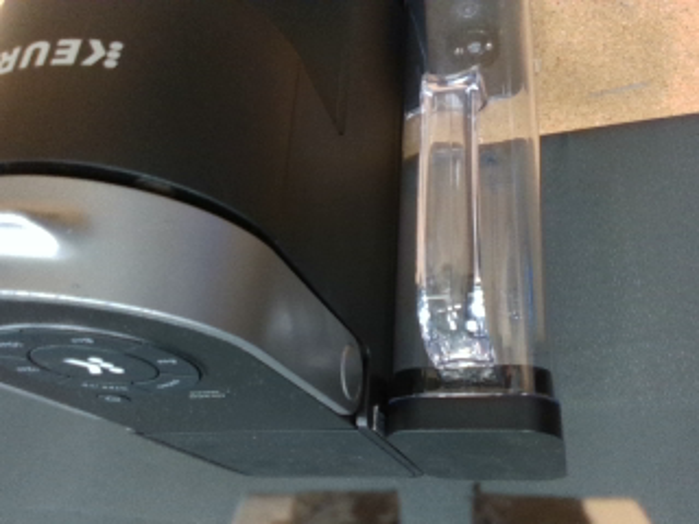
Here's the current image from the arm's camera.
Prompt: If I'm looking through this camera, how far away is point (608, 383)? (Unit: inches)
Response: About 19 inches.

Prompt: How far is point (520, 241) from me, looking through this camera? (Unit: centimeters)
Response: About 31 centimeters.

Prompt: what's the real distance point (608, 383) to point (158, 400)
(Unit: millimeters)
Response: About 341 millimeters.

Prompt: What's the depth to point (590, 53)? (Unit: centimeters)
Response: About 50 centimeters.

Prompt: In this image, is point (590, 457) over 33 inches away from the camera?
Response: No.

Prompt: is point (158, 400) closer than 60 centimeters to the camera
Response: Yes.

